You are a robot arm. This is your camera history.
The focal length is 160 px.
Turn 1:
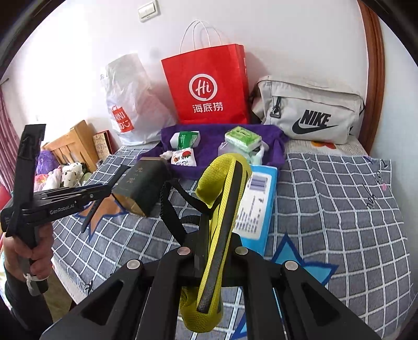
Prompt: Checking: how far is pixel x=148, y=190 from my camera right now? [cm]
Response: 30.2

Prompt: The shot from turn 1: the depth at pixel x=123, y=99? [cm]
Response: 40.0

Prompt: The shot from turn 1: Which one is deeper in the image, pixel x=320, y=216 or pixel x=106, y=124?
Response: pixel x=106, y=124

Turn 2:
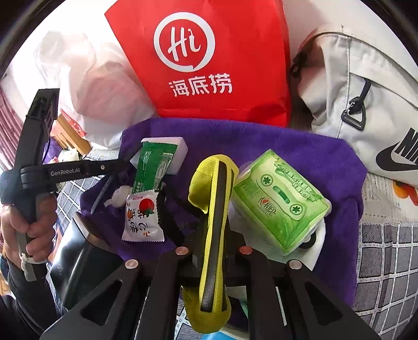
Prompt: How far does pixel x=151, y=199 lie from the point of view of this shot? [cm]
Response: 18.2

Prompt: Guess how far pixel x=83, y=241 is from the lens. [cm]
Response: 12.7

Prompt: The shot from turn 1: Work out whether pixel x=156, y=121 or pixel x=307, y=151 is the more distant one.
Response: pixel x=156, y=121

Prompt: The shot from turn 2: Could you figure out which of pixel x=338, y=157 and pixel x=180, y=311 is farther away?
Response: pixel x=338, y=157

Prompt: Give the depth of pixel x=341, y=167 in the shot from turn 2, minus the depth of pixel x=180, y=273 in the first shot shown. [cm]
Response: 6.7

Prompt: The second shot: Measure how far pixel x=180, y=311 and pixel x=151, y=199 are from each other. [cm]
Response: 13.3

